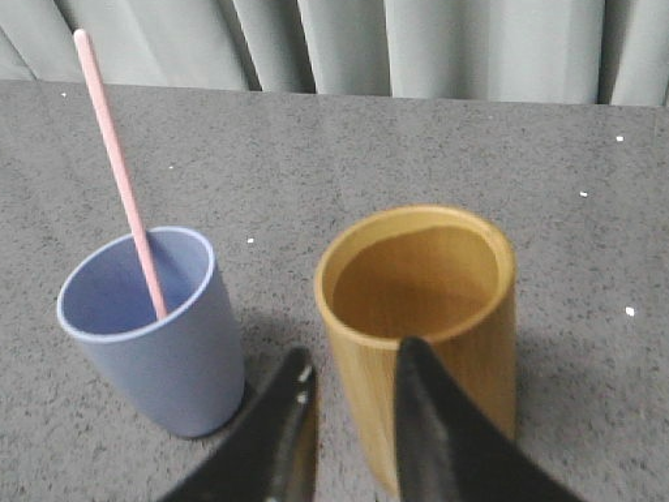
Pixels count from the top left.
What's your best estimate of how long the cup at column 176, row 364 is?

11.5 centimetres

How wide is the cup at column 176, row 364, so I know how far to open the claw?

6.8 centimetres

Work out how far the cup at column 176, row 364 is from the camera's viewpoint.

30.7 centimetres

